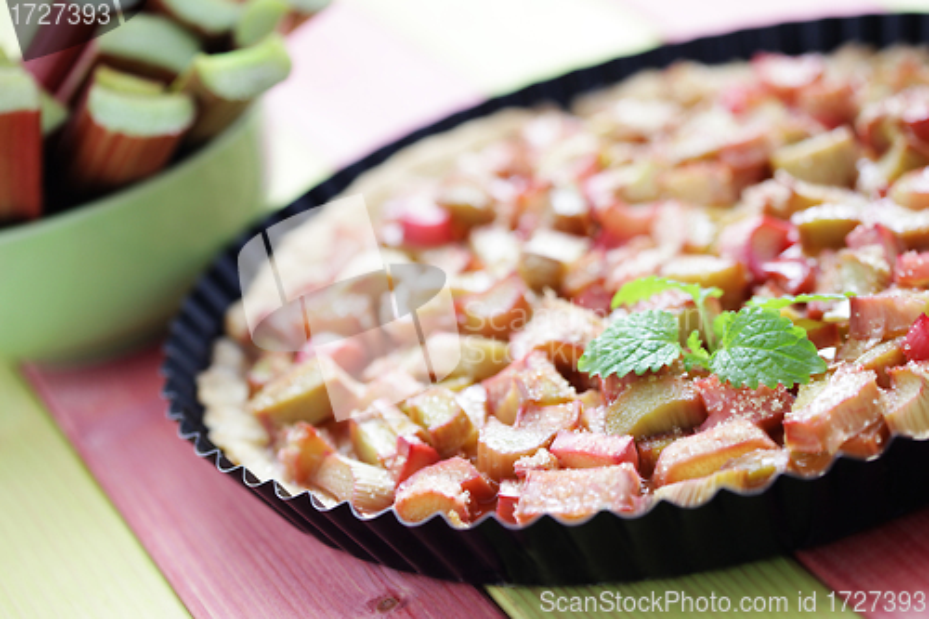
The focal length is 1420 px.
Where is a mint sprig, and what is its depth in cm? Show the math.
Position in the image: (727, 339)
Opposite edges: (593, 341), (814, 346)
Span in the image = sqrt((814 - 593)**2 + (346 - 341)**2) = 221 px
Actual span ~ 4.5 cm
Distance from the camera = focal length * actual span / span in the image = 1420 * 4.5 / 221 = 28.9 cm
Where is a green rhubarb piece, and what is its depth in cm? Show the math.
Position in the image: (142, 112)
Opposite edges: (88, 106), (194, 116)
Span in the image = sqrt((194 - 88)**2 + (116 - 106)**2) = 106 px
Actual span ~ 2.5 cm
Distance from the camera = focal length * actual span / span in the image = 1420 * 2.5 / 106 = 33.5 cm
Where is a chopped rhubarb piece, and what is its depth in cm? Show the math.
Position in the image: (578, 493)
Opposite edges: (519, 499), (640, 486)
Span in the image = sqrt((640 - 519)**2 + (499 - 486)**2) = 122 px
Actual span ~ 2.3 cm
Distance from the camera = focal length * actual span / span in the image = 1420 * 2.3 / 122 = 26.8 cm
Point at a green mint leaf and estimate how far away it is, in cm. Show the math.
Position in the image: (764, 350)
Opposite edges: (719, 342), (824, 361)
Span in the image = sqrt((824 - 719)**2 + (361 - 342)**2) = 107 px
Actual span ~ 2.1 cm
Distance from the camera = focal length * actual span / span in the image = 1420 * 2.1 / 107 = 27.9 cm
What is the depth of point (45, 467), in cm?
35.0
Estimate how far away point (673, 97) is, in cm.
42.4
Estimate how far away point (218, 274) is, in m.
0.37
